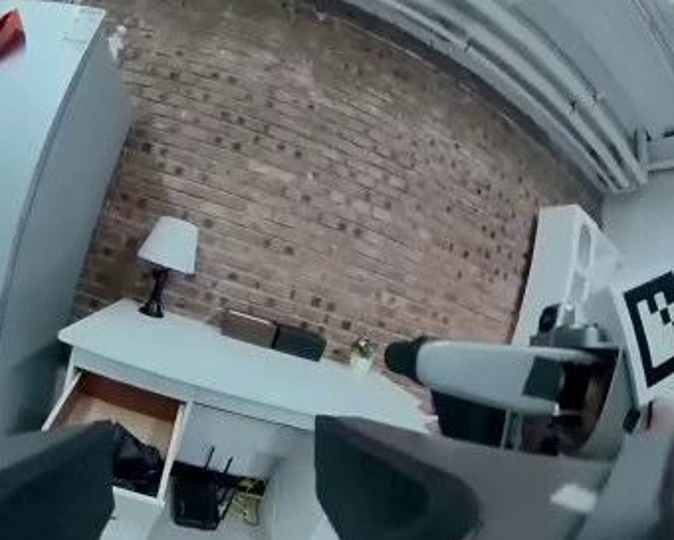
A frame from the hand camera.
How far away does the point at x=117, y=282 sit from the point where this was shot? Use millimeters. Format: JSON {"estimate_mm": 980}
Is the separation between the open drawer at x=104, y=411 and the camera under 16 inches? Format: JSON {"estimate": false}
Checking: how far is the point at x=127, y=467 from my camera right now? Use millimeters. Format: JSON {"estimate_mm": 453}
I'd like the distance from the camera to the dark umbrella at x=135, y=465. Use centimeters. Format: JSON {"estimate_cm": 46.5}
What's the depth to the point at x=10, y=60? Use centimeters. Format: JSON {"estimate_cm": 34.0}
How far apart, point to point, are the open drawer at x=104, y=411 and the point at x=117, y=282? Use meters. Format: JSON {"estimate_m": 0.595}
